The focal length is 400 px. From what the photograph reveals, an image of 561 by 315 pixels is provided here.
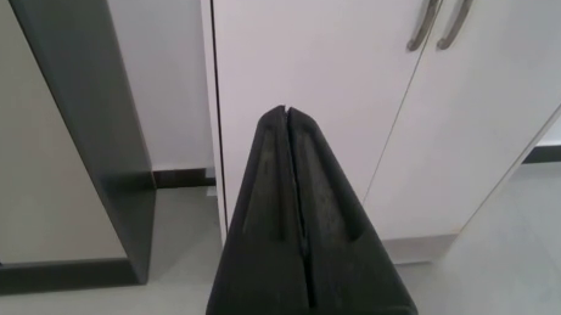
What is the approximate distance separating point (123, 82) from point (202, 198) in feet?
1.206

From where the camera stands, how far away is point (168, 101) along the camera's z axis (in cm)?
78.5

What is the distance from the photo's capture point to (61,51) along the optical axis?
428 millimetres

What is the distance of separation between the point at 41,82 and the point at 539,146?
3.824ft

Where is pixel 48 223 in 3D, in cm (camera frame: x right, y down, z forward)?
(-36.7, 10.4, 60.6)

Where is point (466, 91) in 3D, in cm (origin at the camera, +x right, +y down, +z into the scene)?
(23.4, -8.4, 51.5)

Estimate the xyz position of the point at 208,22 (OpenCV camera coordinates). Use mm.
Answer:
(-71, -133, 381)

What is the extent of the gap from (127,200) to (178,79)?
24.4 centimetres

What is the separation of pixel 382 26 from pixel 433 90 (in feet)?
0.433

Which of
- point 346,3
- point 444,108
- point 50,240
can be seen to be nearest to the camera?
point 346,3

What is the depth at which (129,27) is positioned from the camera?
2.132ft

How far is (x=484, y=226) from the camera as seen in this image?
0.995m

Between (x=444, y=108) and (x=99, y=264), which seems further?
(x=99, y=264)

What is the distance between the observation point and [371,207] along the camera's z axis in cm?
70.1

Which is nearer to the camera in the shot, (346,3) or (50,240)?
(346,3)

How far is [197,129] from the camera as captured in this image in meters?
0.852

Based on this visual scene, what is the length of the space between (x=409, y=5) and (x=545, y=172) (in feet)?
3.049

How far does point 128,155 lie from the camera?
0.719m

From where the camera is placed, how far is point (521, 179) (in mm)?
1091

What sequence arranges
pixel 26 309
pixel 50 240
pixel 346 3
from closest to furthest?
pixel 346 3, pixel 50 240, pixel 26 309

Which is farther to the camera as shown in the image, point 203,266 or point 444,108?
point 203,266

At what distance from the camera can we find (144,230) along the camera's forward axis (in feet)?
2.729

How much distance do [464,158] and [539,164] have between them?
0.643 meters
